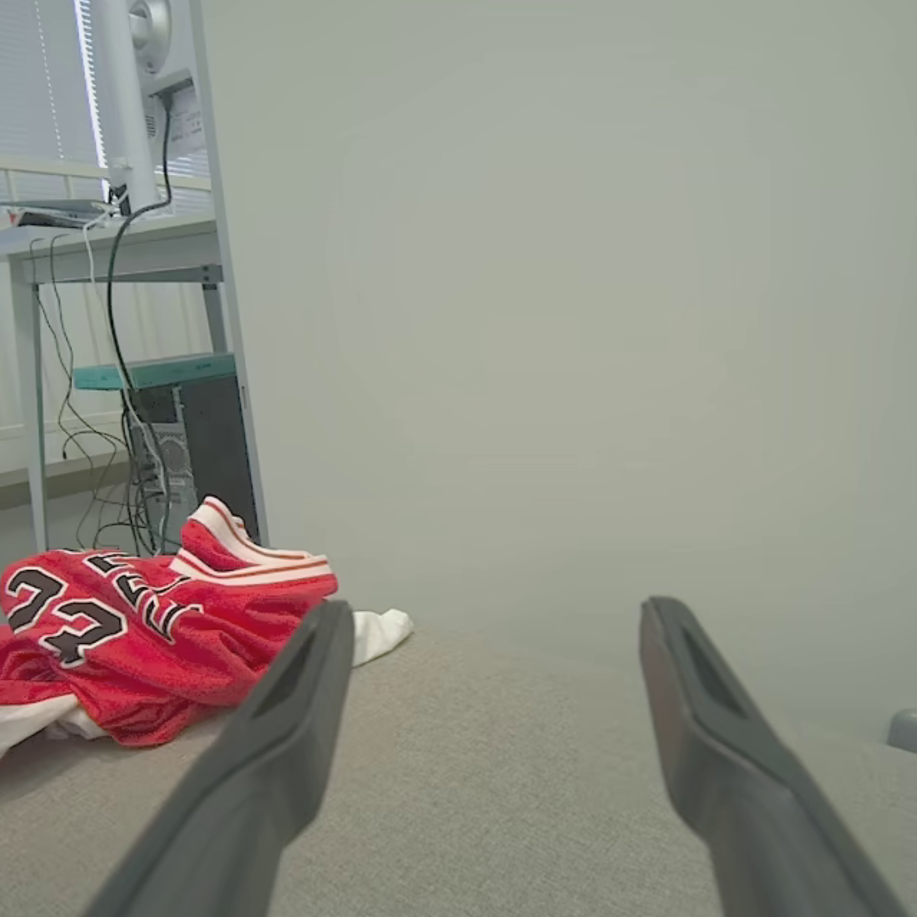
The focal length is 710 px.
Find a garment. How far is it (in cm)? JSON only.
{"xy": [138, 642], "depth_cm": 41.5}
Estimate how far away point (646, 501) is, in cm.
76.7
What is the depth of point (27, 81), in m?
2.450
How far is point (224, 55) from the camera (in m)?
0.941
